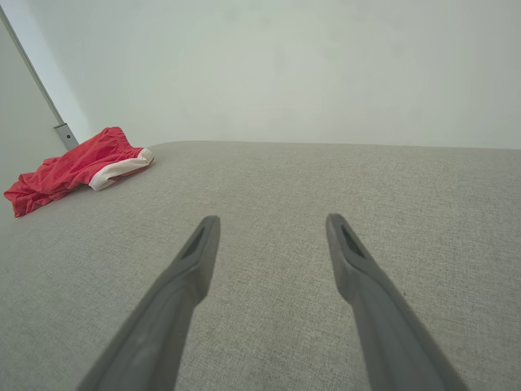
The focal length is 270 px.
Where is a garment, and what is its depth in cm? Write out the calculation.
Pixel: (102, 159)
Opposite edges: (13, 206), (130, 145)
Apparent span = sqrt((130 - 13)**2 + (206 - 145)**2) = 132 px
Physical span ~ 21.3 cm
Depth = focal length * physical span / apparent span = 270 * 21.3 / 132 = 43.6 cm
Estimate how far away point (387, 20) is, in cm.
43.4
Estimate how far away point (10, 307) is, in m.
0.242
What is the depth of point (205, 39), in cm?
59.7
